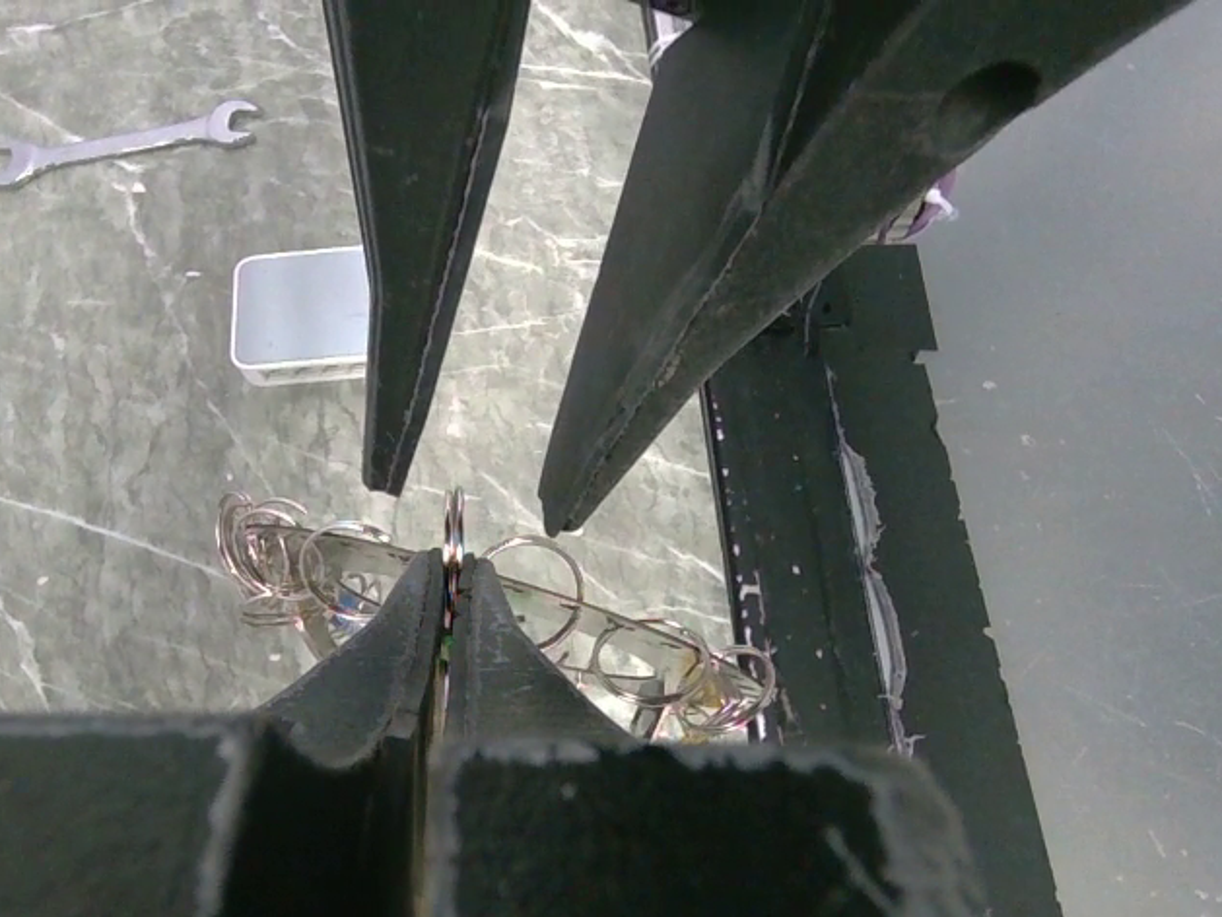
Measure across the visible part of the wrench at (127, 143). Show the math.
Physical size ≈ 14.0 cm
Edge pixels: (8, 163), (230, 126)
Apparent size = √((230 - 8)² + (163 - 126)²) = 225 px
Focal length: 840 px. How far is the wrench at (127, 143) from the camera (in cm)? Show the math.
Depth = focal length × physical size / apparent size = 840 × 14.0 / 225 = 52.3 cm
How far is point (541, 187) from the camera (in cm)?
49.4
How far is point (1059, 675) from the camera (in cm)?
38.8
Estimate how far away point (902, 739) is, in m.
0.381
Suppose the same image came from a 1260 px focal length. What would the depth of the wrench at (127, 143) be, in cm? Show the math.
Depth = focal length × physical size / apparent size = 1260 × 14.0 / 225 = 78.4 cm
